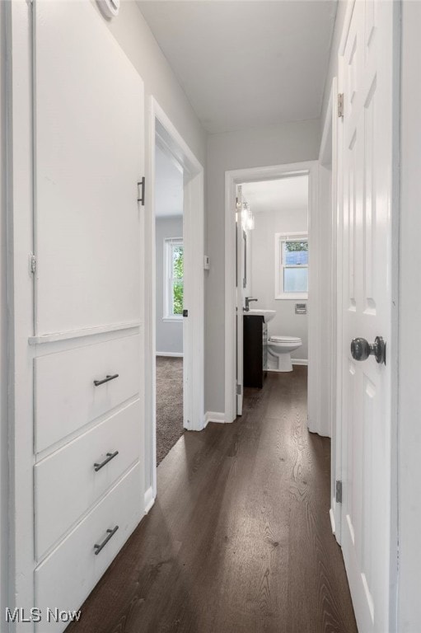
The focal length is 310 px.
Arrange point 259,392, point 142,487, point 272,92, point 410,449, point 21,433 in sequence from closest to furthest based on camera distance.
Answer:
point 410,449 < point 21,433 < point 142,487 < point 272,92 < point 259,392

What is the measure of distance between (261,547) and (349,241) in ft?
4.24

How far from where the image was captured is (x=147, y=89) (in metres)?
1.62

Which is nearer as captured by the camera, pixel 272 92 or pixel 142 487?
pixel 142 487

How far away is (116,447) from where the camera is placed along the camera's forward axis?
1.26 metres

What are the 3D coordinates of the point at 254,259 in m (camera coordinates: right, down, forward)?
(0.75, -0.97, 5.29)

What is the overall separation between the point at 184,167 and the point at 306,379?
9.81 feet

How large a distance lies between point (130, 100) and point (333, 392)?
1.63 metres

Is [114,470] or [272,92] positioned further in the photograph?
[272,92]

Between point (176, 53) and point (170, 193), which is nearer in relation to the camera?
point (176, 53)

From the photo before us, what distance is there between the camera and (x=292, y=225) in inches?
200

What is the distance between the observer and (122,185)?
1.31 metres

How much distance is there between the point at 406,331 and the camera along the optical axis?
1.91 feet

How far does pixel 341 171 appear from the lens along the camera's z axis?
4.27 ft

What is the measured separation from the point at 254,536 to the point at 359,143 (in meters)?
1.59

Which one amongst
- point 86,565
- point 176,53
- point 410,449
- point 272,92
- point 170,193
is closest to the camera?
point 410,449

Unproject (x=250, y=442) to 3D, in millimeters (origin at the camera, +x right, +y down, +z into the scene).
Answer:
(291, 923, 2289)

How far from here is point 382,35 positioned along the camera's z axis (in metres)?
0.69

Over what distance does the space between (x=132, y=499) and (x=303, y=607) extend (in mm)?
759

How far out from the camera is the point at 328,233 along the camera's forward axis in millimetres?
2402

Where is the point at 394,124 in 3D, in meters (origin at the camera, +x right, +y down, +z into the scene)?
(0.36, -0.38, 0.61)

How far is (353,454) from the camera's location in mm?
1088

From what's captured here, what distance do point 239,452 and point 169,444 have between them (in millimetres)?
513
